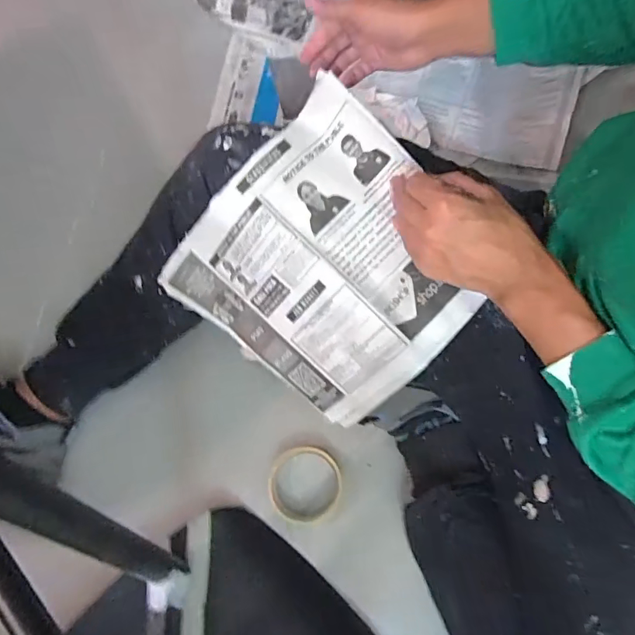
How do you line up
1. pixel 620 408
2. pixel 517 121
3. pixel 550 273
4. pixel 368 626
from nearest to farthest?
1. pixel 620 408
2. pixel 550 273
3. pixel 368 626
4. pixel 517 121

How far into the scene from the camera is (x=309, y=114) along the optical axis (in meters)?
0.461

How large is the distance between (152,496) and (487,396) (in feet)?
1.362

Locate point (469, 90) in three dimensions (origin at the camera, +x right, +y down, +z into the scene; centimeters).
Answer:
(22.0, -32.7, 66.4)

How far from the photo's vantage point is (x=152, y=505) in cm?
56.5

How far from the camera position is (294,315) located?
0.488m

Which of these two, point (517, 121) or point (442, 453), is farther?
point (517, 121)

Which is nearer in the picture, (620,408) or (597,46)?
(620,408)

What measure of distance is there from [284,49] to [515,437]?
24.82 inches

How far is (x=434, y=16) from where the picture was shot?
44.0 centimetres

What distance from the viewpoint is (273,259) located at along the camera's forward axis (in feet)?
1.540

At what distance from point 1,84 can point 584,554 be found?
0.968 m

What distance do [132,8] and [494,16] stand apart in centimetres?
61.9

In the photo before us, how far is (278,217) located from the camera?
17.87 inches

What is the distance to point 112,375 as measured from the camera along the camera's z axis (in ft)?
1.824

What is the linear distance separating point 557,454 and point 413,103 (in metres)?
0.504

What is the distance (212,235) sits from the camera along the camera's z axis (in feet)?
1.577

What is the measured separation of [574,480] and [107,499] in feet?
1.682

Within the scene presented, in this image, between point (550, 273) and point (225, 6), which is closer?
point (550, 273)

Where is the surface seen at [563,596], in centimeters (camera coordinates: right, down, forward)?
(21.8, 24.7, 40.8)

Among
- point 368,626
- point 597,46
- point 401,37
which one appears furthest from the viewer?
point 368,626

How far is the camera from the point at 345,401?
509 millimetres

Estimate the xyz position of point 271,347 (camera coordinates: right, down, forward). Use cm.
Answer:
(-5.1, 3.4, 51.5)
